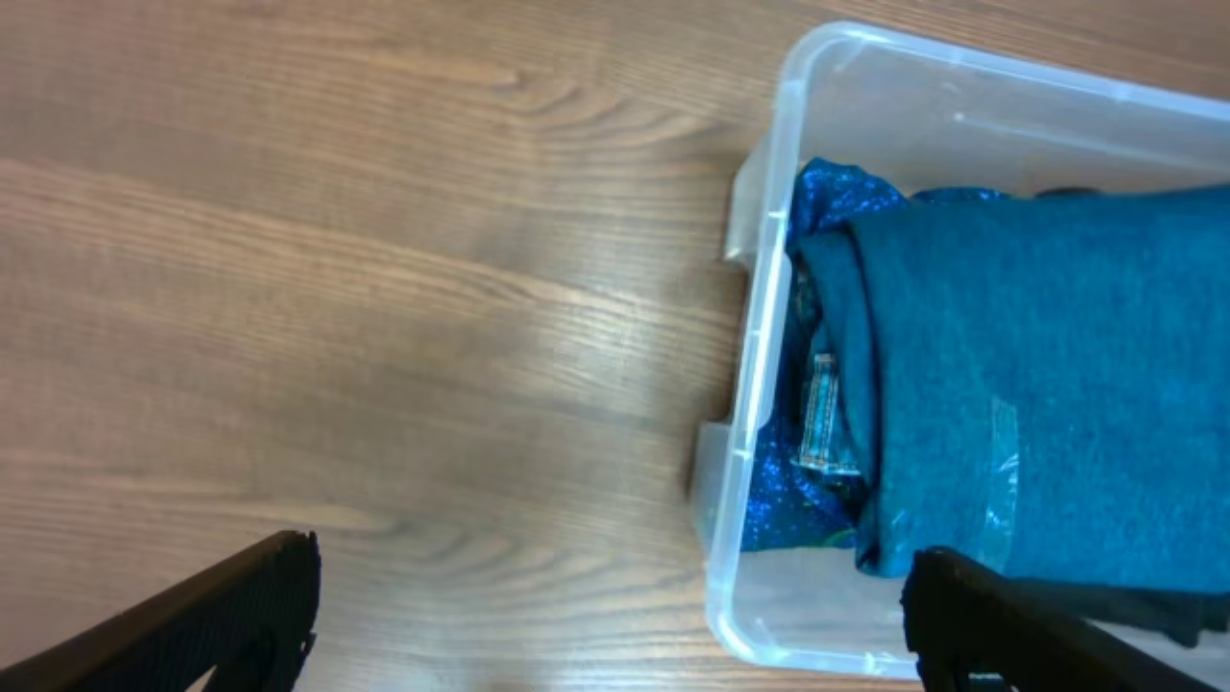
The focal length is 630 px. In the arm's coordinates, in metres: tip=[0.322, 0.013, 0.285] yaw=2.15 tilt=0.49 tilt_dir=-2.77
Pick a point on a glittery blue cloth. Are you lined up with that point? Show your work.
Glittery blue cloth: at (804, 508)
Going straight down, the gripper lands at: (562, 410)
Gap right in the picture: about 0.128 m
Gap up in the picture: about -0.048 m
Picture right, in the arm's axes = (cos(yaw), sin(yaw)) = (cos(2.15), sin(2.15)) = (-0.547, 0.837)
Picture up, in the arm's axes = (-sin(yaw), cos(yaw)) = (-0.837, -0.547)
Move = gap right * picture right + gap up * picture up = 0.128 * (-0.547, 0.837) + (-0.048) * (-0.837, -0.547) = (-0.030, 0.133) m
Target = tip + move = (0.322, 0.013) + (-0.030, 0.133) = (0.292, 0.146) m
Distance to move = sqrt((-0.030)^2 + 0.133^2) = 0.136 m
Lined up (within 0.02 m)? 0.136 >= 0.02, so no
